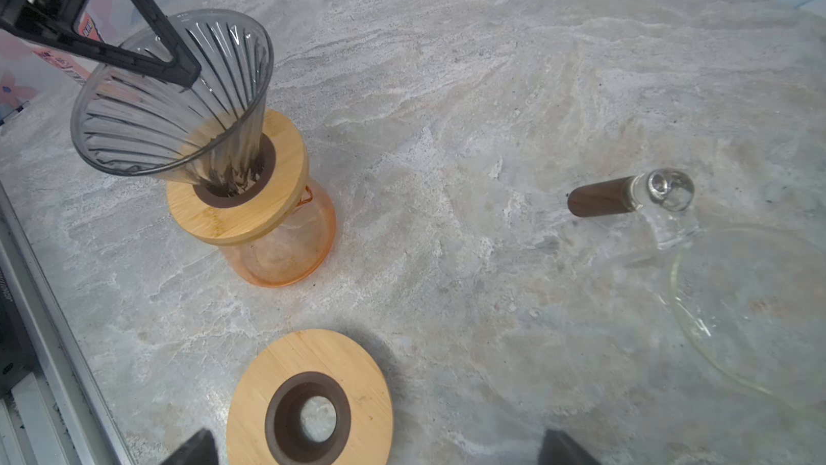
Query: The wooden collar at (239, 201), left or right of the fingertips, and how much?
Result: Left: 8.8 cm.
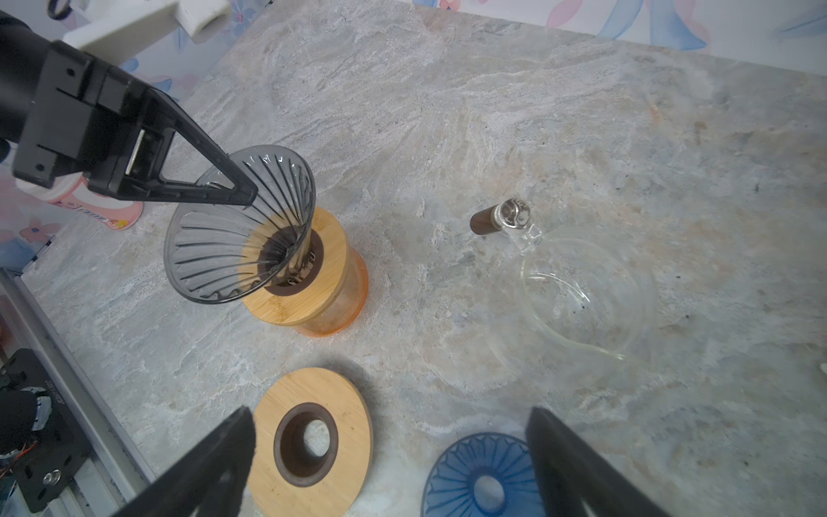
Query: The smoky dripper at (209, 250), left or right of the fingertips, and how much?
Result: Left: 13.1 cm.
